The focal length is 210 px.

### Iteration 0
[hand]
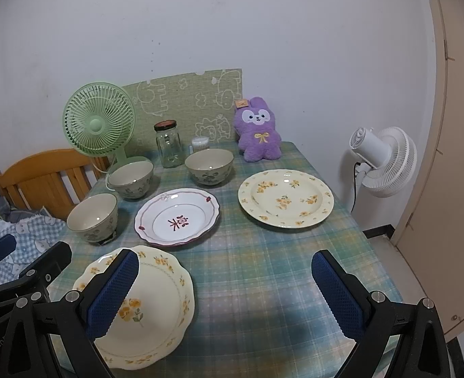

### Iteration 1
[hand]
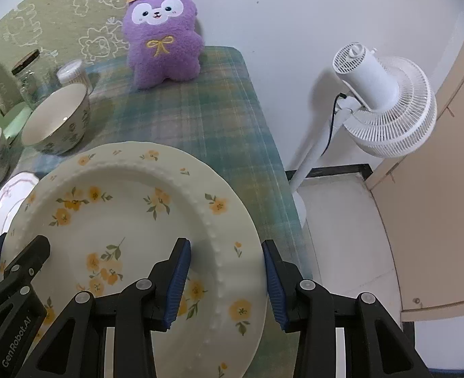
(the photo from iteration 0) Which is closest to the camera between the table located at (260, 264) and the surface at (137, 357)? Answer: That's the surface at (137, 357).
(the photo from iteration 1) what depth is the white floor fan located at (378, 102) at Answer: It's about 34.9 cm away.
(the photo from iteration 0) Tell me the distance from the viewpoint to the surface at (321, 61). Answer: Looks like 61.0 cm.
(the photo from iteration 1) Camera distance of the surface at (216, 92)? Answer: The depth is 30.5 cm.
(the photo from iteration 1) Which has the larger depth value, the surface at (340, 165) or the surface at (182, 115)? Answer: My answer is the surface at (340, 165).
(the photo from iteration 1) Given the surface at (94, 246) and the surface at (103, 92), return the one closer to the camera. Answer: the surface at (94, 246)
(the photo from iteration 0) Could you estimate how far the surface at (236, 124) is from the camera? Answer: About 64.6 cm.
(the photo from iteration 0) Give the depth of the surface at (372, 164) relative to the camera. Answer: The depth is 64.4 cm.
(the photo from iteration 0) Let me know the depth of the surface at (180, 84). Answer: Around 63.0 cm.
